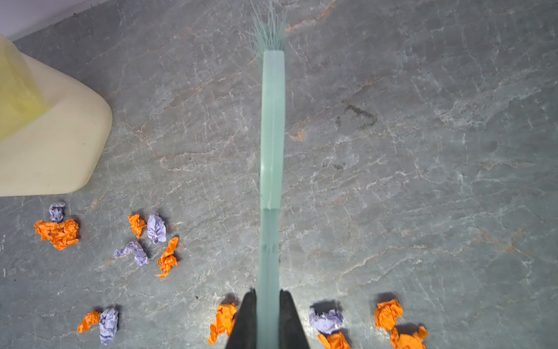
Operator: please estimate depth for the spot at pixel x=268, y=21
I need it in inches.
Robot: It's roughly 13.6 in from the lens.
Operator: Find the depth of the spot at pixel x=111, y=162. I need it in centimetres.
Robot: It's 39.3 cm away.
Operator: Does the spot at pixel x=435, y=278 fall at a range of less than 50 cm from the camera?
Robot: yes
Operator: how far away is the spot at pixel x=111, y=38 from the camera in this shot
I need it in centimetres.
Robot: About 41.5 cm.
